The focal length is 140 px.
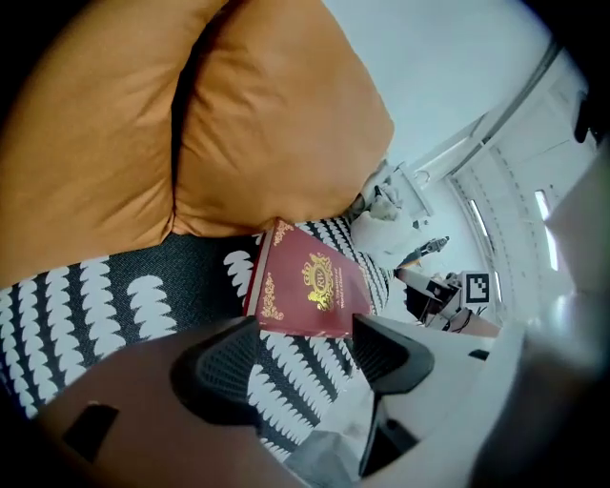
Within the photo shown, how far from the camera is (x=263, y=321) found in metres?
0.151

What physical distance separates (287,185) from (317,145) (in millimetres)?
72

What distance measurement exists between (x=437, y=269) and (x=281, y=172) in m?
6.057

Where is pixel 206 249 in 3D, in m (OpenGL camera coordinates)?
(-0.141, -0.001, -0.184)

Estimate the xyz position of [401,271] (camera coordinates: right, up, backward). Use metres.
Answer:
(0.192, -0.045, -0.251)

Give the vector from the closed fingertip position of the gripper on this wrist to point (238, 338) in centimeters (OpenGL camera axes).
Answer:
(-4.1, 0.8, 4.8)

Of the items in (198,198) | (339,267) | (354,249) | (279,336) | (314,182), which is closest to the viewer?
(198,198)

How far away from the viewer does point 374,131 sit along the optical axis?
0.770 feet

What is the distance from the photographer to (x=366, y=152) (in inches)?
10.91

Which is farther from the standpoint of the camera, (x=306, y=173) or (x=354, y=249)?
(x=354, y=249)

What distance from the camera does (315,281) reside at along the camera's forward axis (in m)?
0.230

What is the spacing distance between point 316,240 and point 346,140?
18.8 cm

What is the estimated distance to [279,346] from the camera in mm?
191

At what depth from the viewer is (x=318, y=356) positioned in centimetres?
22.7

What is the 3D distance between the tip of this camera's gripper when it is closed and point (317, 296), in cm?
11.3

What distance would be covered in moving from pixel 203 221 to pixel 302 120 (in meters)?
0.179

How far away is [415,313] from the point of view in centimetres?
24.2

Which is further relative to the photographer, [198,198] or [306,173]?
[306,173]

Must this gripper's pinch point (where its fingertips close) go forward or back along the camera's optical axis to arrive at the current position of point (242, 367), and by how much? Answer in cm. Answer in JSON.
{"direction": "back", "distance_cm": 4.6}

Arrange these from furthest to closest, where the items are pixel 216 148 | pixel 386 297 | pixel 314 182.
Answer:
pixel 386 297
pixel 314 182
pixel 216 148

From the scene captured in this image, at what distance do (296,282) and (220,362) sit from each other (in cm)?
16.0

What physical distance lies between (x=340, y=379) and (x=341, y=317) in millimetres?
158

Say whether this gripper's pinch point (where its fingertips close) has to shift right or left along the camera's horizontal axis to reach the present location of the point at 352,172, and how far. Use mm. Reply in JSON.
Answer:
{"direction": "right", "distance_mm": 104}

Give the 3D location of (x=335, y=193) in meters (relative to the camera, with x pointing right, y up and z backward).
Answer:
(0.076, 0.132, -0.329)

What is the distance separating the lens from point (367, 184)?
47.2 centimetres

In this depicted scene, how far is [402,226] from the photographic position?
0.450 m

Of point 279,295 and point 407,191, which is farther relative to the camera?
point 407,191
